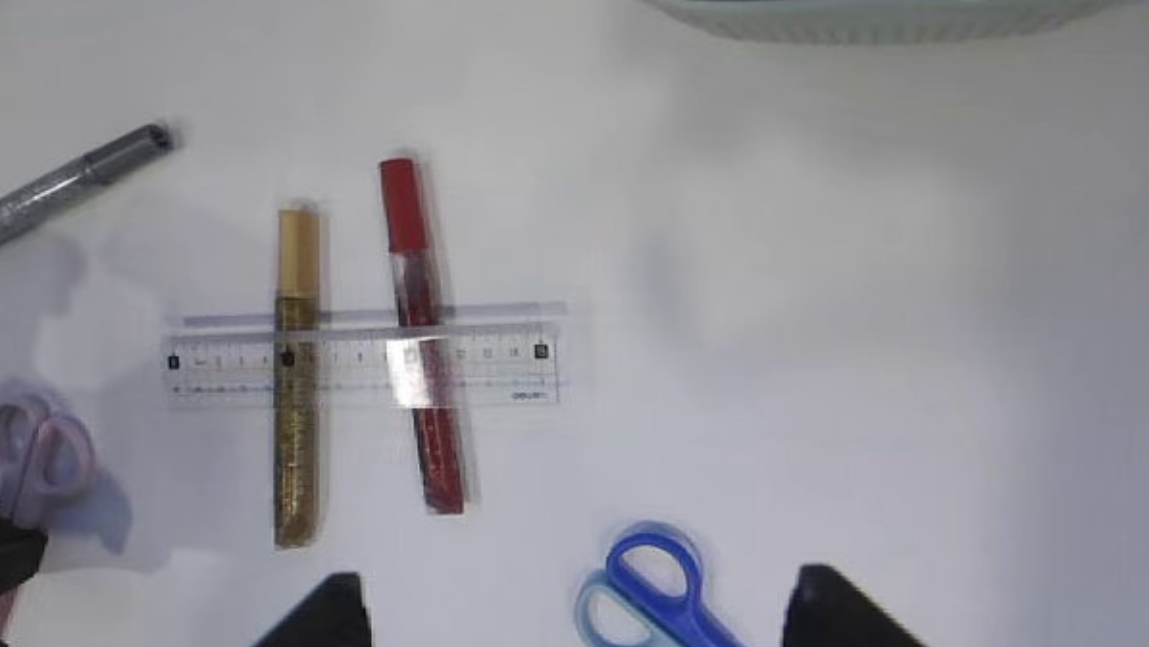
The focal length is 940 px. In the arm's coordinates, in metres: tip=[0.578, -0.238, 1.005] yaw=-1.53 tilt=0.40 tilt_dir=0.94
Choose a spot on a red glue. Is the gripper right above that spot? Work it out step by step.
Red glue: pixel (426, 424)
Where the gripper would land: (752, 362)
Gap right in the picture ≈ -0.116 m
Gap up in the picture ≈ -0.027 m
Picture right, in the arm's axes = (cos(yaw), sin(yaw)) = (cos(-1.53), sin(-1.53)) = (0.041, -0.999)
Picture up, in the arm's axes = (-sin(yaw), cos(yaw)) = (0.999, 0.041)
Move = gap right × picture right + gap up × picture up = -0.116 × (0.041, -0.999) + (-0.027) × (0.999, 0.041) = (-0.032, 0.115) m
New position = tip + move = (0.578, -0.238) + (-0.032, 0.115) = (0.546, -0.123) m
Distance to move = √((-0.032)² + 0.115²) = 0.119 m
Lined up (within 0.02 m)? 0.119 ≥ 0.02, so no
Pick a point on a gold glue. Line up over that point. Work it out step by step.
Gold glue: pixel (297, 405)
Where the gripper would land: (752, 362)
Gap right in the picture ≈ -0.171 m
Gap up in the picture ≈ -0.023 m
Picture right, in the arm's axes = (cos(yaw), sin(yaw)) = (cos(-1.53), sin(-1.53)) = (0.041, -0.999)
Picture up, in the arm's axes = (-sin(yaw), cos(yaw)) = (0.999, 0.041)
Move = gap right × picture right + gap up × picture up = -0.171 × (0.041, -0.999) + (-0.023) × (0.999, 0.041) = (-0.030, 0.170) m
New position = tip + move = (0.578, -0.238) + (-0.030, 0.170) = (0.548, -0.068) m
Distance to move = √((-0.030)² + 0.170²) = 0.173 m
Lined up to begin with (within 0.02 m)? 0.173 ≥ 0.02, so no
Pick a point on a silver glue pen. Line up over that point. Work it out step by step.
Silver glue pen: pixel (66, 185)
Where the gripper would land: (752, 362)
Gap right in the picture ≈ -0.273 m
Gap up in the picture ≈ 0.060 m
Picture right, in the arm's axes = (cos(yaw), sin(yaw)) = (cos(-1.53), sin(-1.53)) = (0.041, -0.999)
Picture up, in the arm's axes = (-sin(yaw), cos(yaw)) = (0.999, 0.041)
Move = gap right × picture right + gap up × picture up = -0.273 × (0.041, -0.999) + 0.060 × (0.999, 0.041) = (0.049, 0.275) m
New position = tip + move = (0.578, -0.238) + (0.049, 0.275) = (0.627, 0.037) m
Distance to move = √(0.049² + 0.275²) = 0.279 m
Lined up to begin with (within 0.02 m)? 0.279 ≥ 0.02, so no
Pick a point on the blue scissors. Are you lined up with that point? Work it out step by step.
Blue scissors: pixel (676, 617)
Where the gripper would land: (752, 362)
Gap right in the picture ≈ -0.022 m
Gap up in the picture ≈ -0.090 m
Picture right, in the arm's axes = (cos(yaw), sin(yaw)) = (cos(-1.53), sin(-1.53)) = (0.041, -0.999)
Picture up, in the arm's axes = (-sin(yaw), cos(yaw)) = (0.999, 0.041)
Move = gap right × picture right + gap up × picture up = -0.022 × (0.041, -0.999) + (-0.090) × (0.999, 0.041) = (-0.091, 0.018) m
New position = tip + move = (0.578, -0.238) + (-0.091, 0.018) = (0.487, -0.220) m
Distance to move = √((-0.091)² + 0.018²) = 0.093 m
Lined up (within 0.02 m)? 0.093 ≥ 0.02, so no
